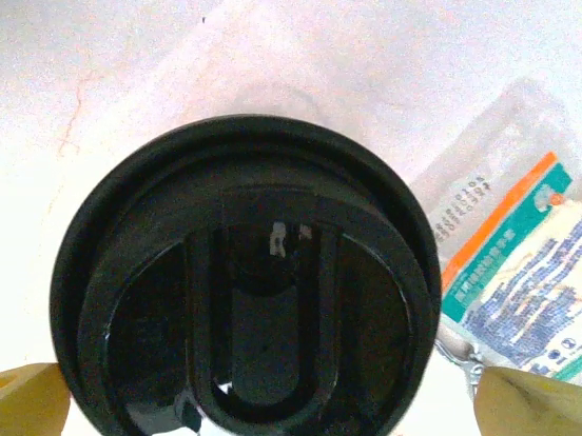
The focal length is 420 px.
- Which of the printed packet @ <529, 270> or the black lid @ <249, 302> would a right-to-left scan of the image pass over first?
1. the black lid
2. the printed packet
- 2
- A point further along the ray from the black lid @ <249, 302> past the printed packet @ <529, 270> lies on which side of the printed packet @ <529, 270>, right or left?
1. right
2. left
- 1
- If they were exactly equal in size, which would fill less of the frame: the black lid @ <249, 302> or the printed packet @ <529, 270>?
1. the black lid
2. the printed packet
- 2
